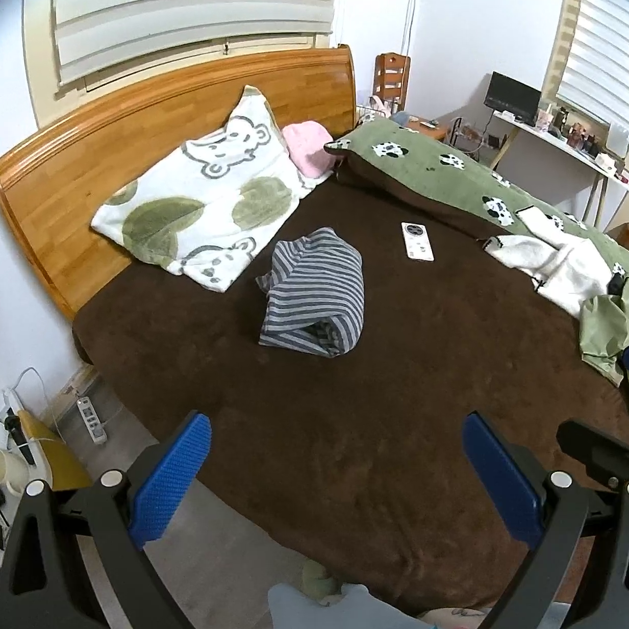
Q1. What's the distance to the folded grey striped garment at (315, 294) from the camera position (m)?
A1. About 0.587 meters from the camera.

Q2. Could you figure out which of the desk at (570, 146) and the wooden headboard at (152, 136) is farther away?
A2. The desk.

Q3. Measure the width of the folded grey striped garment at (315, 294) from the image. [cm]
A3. Somewhere near 20.1 centimeters.

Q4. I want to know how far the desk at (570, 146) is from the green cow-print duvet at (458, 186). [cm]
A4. Straight line: 133.5 centimeters.

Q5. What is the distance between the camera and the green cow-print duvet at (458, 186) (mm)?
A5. Roughly 885 millimeters from the viewpoint.

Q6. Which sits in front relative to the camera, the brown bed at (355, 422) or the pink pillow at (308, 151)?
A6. The brown bed is closer.

